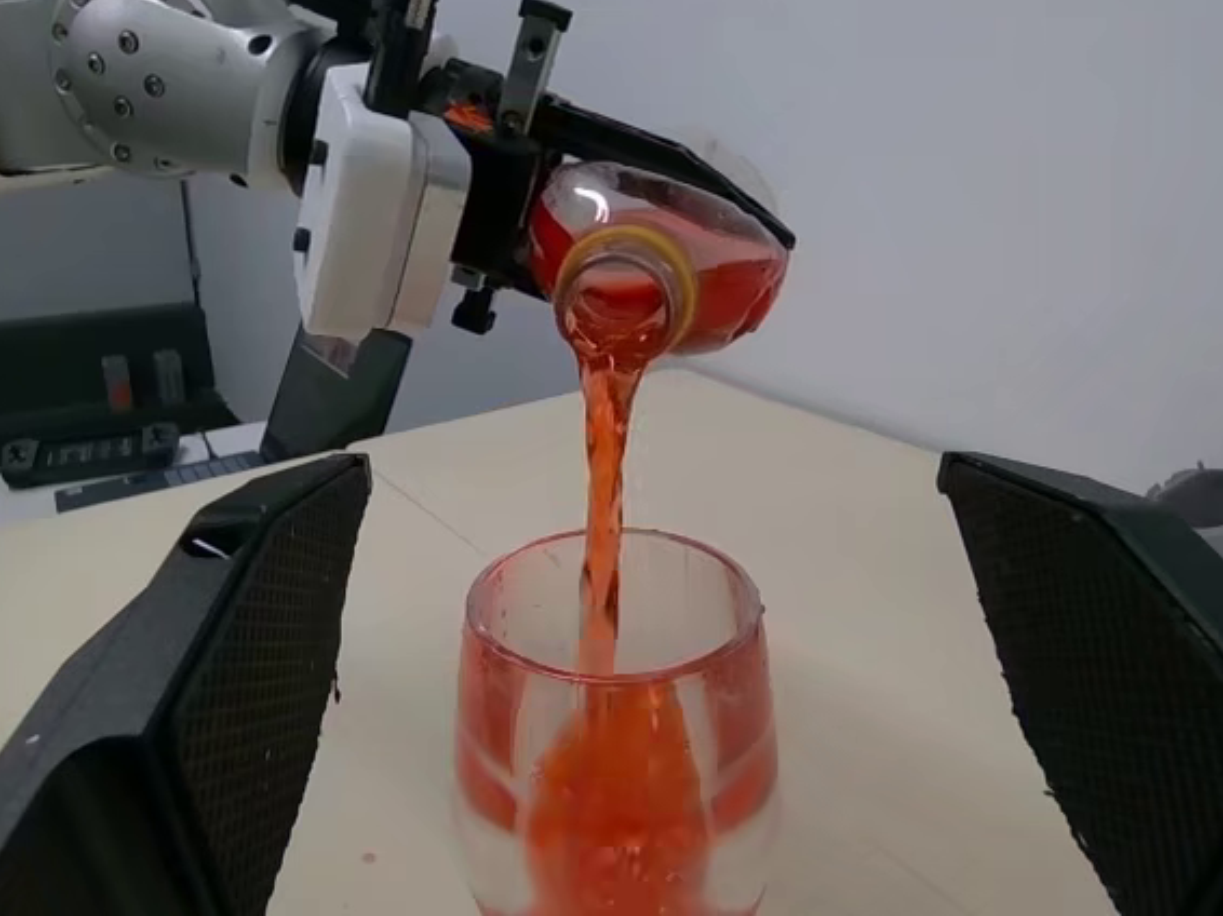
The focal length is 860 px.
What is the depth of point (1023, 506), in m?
0.084
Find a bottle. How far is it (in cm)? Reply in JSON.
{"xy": [653, 268], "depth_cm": 19.9}
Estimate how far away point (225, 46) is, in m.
0.216
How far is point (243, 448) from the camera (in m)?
1.064
